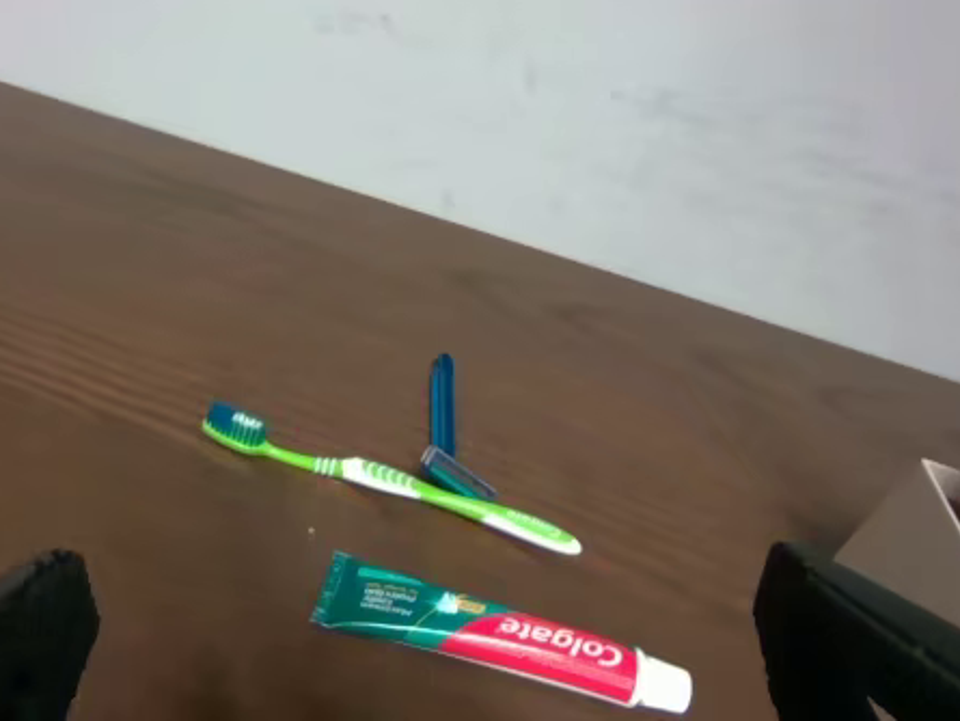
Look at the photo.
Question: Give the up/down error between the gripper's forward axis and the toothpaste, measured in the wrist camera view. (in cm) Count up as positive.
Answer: -13.8

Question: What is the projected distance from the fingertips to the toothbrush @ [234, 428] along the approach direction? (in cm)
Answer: 20.5

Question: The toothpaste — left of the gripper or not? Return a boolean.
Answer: true

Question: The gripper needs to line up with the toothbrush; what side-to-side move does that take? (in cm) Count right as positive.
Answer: -8.1

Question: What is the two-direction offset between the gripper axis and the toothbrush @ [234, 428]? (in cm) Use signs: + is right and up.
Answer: -8.1, -11.2

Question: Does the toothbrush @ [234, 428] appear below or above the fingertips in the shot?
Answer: above

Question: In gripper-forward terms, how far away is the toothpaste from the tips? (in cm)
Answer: 12.5

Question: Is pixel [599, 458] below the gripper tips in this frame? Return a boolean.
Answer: false

